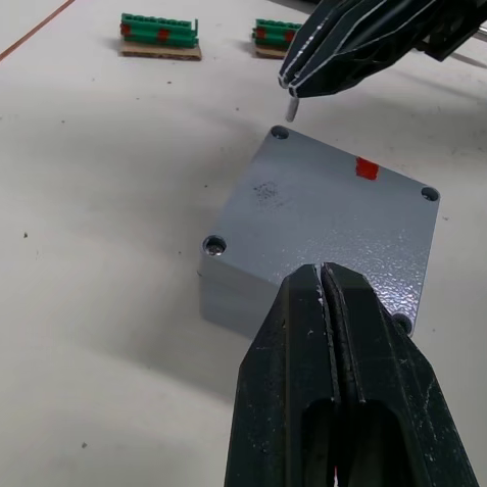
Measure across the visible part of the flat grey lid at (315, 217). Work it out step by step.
True size ≈ 7.5 cm
Opposite edges: (233, 190), (428, 255)
Apparent size = √((428 − 233)² + (255 − 190)²) = 206 px
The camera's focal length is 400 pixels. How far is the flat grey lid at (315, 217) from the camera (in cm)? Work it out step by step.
Depth = focal length × true size / apparent size = 400 × 7.5 / 206 = 14.6 cm
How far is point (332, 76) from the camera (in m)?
0.138
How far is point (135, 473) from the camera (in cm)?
14.0
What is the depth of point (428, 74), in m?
0.317
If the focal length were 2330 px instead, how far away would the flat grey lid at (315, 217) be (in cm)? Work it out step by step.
Depth = focal length × true size / apparent size = 2330 × 7.5 / 206 = 84.8 cm
